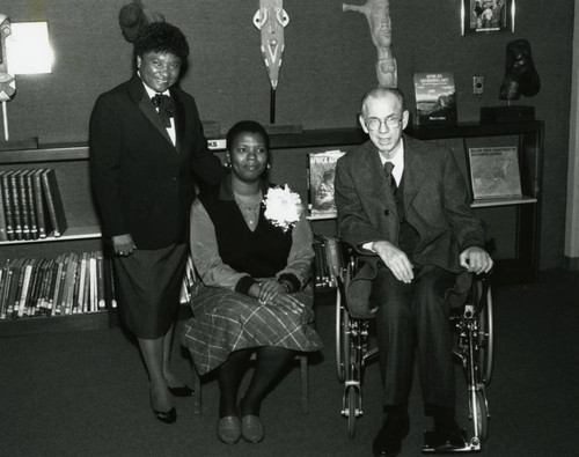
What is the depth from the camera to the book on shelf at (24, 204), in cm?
421.1
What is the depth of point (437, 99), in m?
4.680
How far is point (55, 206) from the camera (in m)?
4.293
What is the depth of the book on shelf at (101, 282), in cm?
436.7
